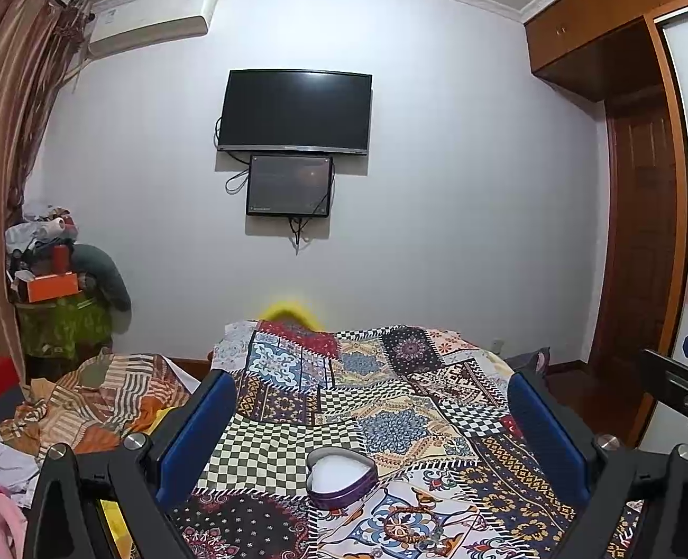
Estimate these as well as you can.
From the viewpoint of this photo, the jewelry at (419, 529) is 10.6 in away.
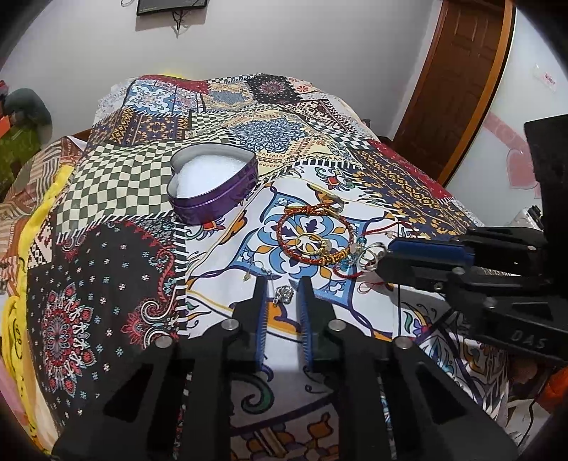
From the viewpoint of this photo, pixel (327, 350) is 2.7 in away.
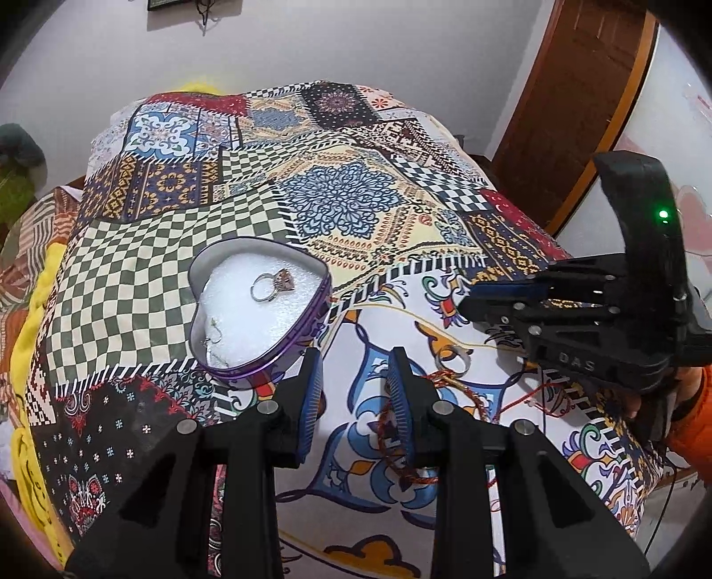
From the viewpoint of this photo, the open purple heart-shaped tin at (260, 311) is 6.5 in away.
